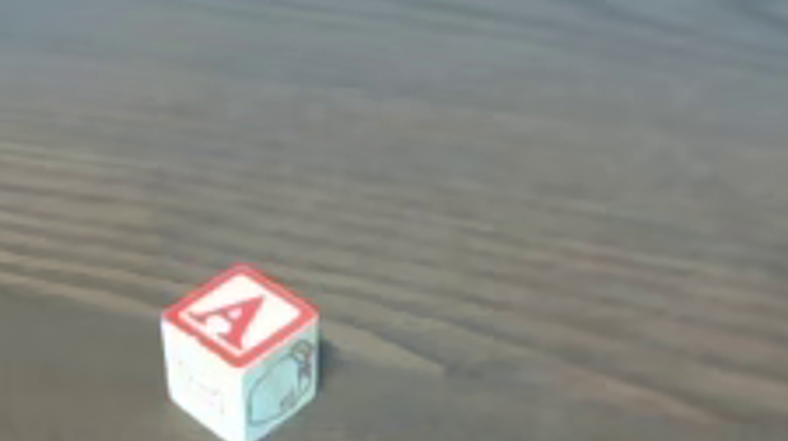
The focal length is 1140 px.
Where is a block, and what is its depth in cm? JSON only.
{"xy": [243, 323], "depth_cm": 28.8}
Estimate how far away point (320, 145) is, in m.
0.398
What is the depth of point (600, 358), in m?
0.322
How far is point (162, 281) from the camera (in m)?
0.348
